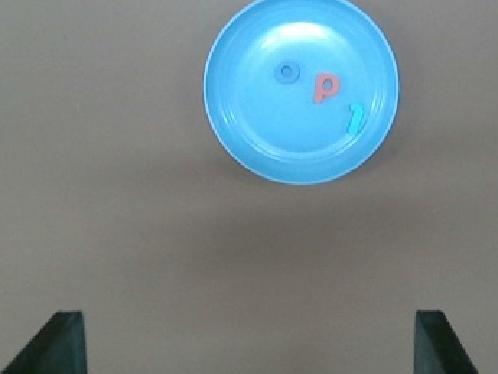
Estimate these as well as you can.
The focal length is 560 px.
- lateral offset of the blue plate at pixel 300,80 from the gripper fingers? Use millimeters. Roughly is fine.
- 24 mm right
- How far in the gripper's pointing direction does the blue plate at pixel 300,80 lie beyond the fingertips? Use millimeters. Roughly is fine.
- ~424 mm
